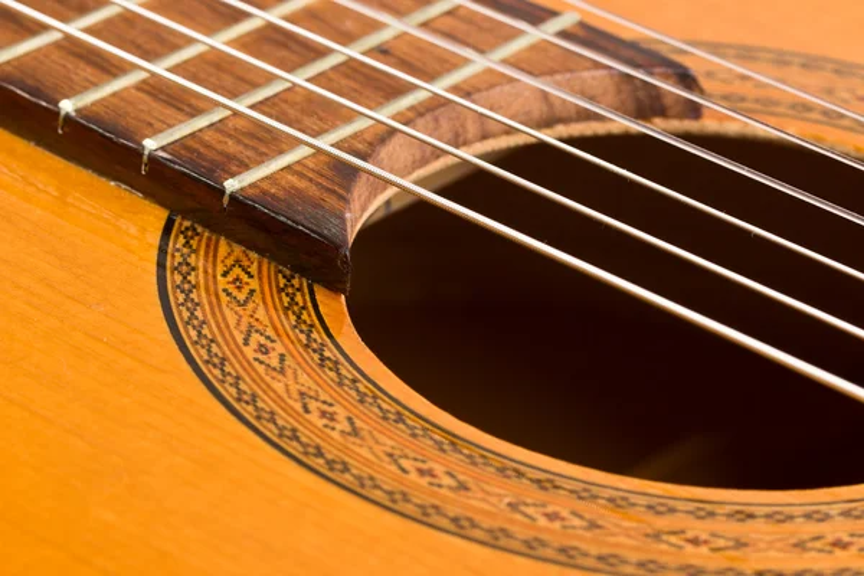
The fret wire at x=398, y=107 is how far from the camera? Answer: 10.7 in
